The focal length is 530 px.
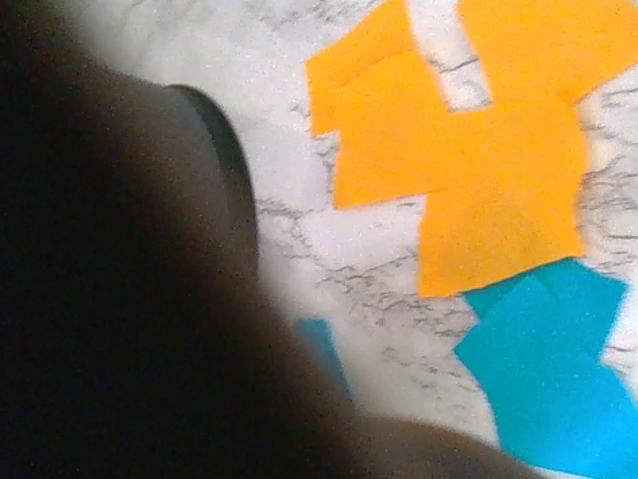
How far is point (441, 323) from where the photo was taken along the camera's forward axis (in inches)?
7.51

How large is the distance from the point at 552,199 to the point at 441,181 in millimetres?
43

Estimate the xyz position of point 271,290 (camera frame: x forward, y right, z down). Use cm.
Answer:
(26.3, -2.3, 2.5)

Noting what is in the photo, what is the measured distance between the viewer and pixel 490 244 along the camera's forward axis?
0.586 feet

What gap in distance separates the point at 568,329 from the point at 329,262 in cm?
10.7

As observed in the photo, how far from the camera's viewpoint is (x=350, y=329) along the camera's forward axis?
223 mm

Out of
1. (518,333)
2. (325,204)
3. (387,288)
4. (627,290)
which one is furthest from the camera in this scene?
(325,204)

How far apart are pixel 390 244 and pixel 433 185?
0.030 m

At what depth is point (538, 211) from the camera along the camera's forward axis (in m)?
0.167

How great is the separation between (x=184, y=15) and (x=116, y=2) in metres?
0.120

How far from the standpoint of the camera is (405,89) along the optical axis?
0.697ft

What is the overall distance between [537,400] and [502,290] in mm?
37

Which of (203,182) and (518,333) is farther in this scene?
(203,182)

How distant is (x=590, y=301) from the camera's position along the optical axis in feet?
0.505

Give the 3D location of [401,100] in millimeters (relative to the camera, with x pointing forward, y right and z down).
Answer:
(214, 33, -55)

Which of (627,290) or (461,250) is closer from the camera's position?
(627,290)

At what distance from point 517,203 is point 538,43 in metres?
0.053

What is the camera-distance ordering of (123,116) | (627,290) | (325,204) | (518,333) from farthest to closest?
(123,116) → (325,204) → (518,333) → (627,290)

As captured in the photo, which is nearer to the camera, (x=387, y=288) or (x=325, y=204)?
(x=387, y=288)

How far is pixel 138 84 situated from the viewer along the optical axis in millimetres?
292

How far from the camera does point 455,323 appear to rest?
0.186m

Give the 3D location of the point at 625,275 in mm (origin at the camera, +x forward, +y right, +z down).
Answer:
(148, 88, 10)

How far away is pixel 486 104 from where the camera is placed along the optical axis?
0.186m
